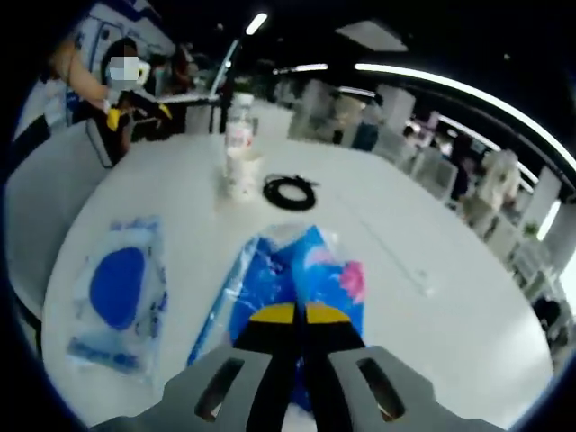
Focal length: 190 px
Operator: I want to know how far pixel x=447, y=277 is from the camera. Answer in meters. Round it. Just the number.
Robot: 0.28
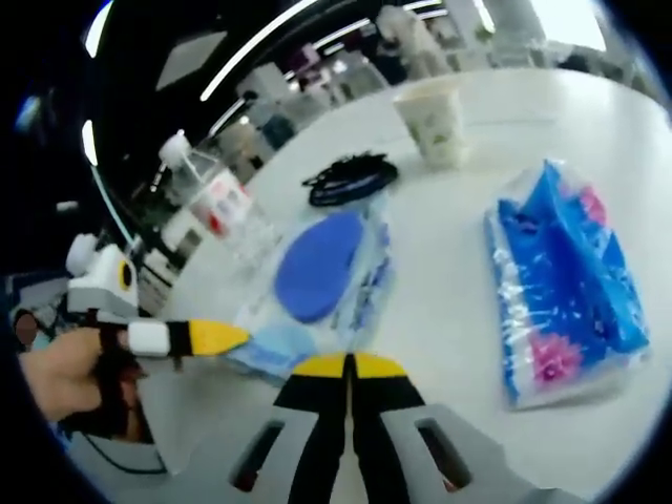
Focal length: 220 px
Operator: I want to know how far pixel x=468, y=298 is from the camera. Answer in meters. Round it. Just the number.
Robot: 0.12
